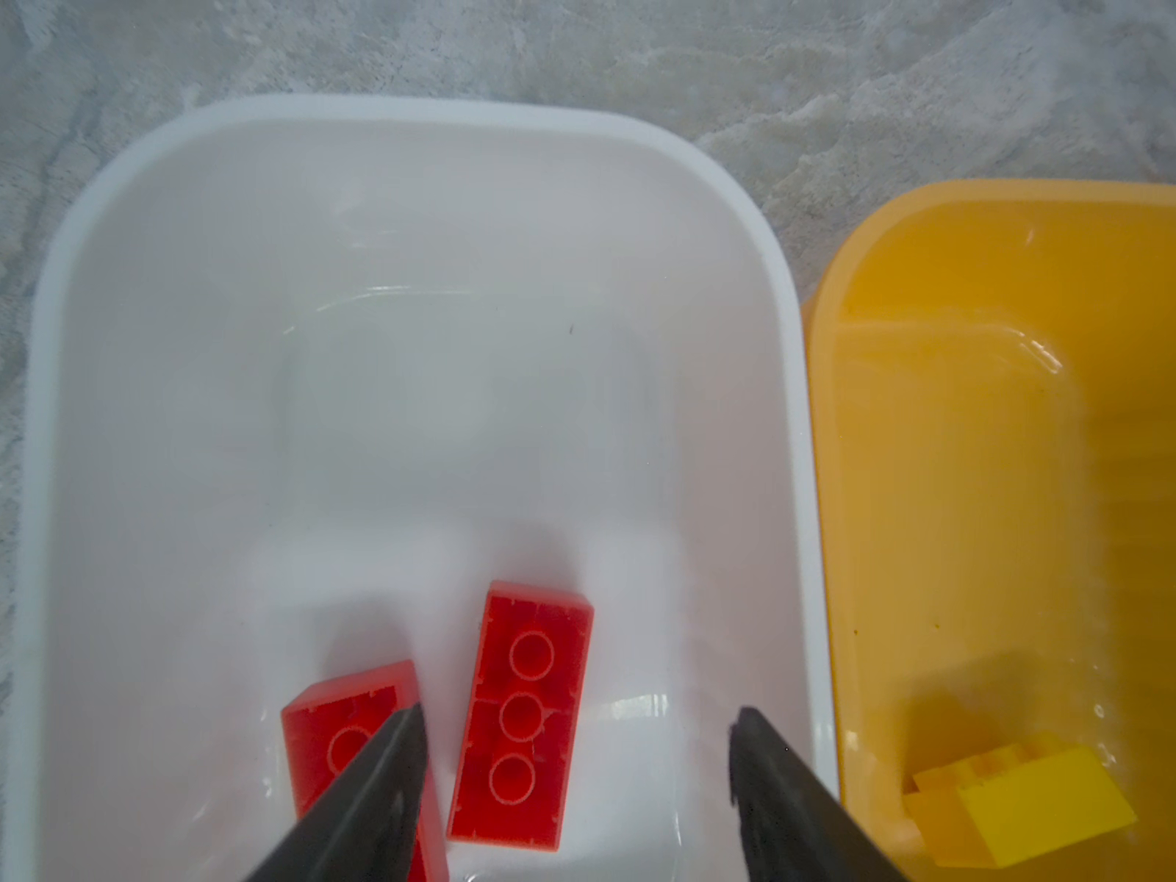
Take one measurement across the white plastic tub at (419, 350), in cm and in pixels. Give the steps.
True size ≈ 16.3 cm
Edge pixels: (23, 489), (814, 489)
Apparent size = 814 − 23 = 791 px
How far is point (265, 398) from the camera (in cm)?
15.8
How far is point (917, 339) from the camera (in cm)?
19.0
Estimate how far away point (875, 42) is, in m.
0.205
